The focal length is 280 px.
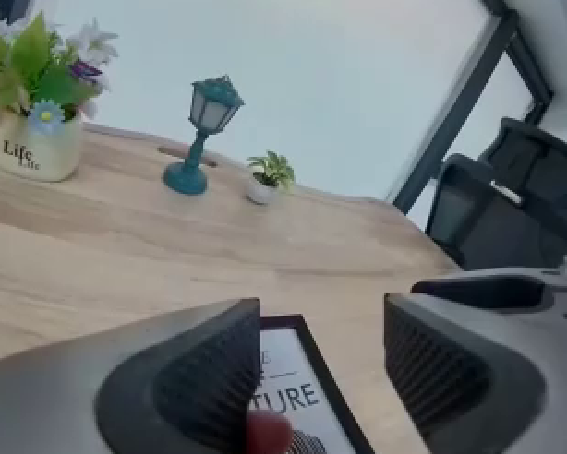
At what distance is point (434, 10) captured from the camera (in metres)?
0.769

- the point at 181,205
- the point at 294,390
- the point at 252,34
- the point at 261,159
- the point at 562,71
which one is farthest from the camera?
the point at 562,71

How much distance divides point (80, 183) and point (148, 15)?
22.95 inches

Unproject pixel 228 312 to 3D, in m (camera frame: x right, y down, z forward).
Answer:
(-0.020, 0.031, 0.100)

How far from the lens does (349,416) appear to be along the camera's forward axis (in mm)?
242

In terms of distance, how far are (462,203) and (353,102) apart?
54.4cm

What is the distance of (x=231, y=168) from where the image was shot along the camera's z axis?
57.8cm

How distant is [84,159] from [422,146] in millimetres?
1299

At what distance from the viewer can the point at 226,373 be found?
0.090 meters

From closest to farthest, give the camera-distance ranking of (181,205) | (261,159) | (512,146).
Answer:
(181,205) < (261,159) < (512,146)

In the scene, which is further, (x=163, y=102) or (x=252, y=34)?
(x=163, y=102)

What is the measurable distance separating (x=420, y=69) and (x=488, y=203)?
26.69 inches

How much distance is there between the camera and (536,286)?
140 mm

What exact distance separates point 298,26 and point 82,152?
0.709 m

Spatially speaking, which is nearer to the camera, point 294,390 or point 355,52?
point 294,390

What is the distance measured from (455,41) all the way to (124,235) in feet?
4.451

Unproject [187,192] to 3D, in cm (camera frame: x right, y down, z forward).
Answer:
(-15.2, -5.0, 43.0)

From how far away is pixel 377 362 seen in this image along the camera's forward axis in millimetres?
319

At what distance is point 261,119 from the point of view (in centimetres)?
88.6

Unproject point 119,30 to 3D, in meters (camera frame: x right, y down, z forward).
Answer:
(-0.476, -0.507, 0.590)

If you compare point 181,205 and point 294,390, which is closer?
point 294,390

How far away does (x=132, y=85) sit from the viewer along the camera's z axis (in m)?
0.700

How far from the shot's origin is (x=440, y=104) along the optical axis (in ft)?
3.505
